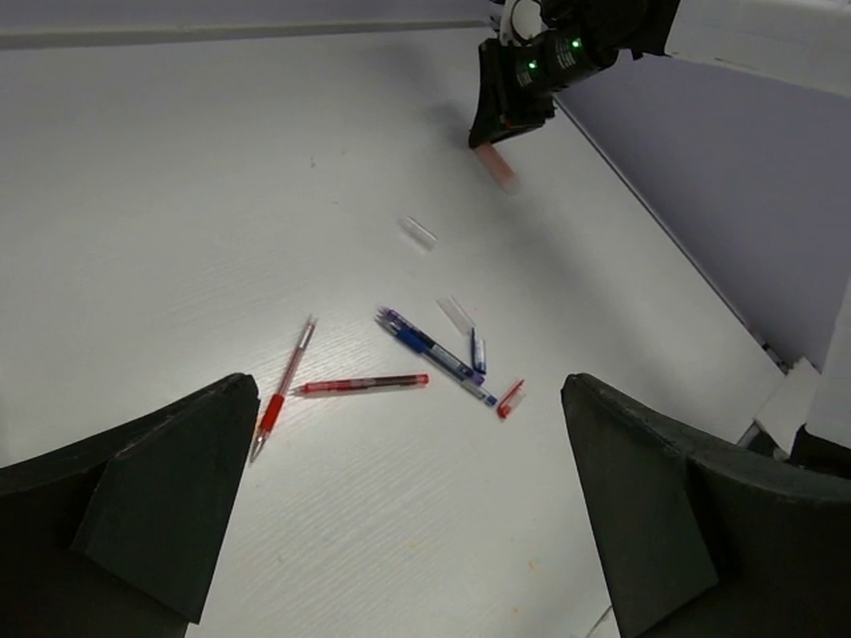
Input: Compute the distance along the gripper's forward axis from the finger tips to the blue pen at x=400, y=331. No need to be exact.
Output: 22 centimeters
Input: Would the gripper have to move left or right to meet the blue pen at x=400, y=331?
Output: Left
